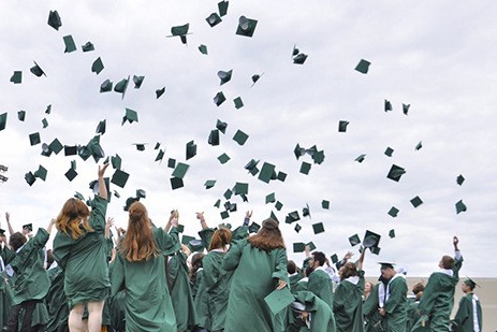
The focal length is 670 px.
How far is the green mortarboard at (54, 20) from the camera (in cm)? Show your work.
Opposite edges: (54, 10), (54, 29)
Physical size ~ 34.3 cm
Size in the image = 29 - 10 = 19 px
Distance from the camera = focal length * physical size / size in the image = 670 * 34.3 / 19 = 1209.5 cm
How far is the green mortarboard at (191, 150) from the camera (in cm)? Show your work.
Opposite edges: (191, 140), (191, 158)
Physical size ~ 33.0 cm
Size in the image = 158 - 140 = 18 px
Distance from the camera = focal length * physical size / size in the image = 670 * 33.0 / 18 = 1228.3 cm
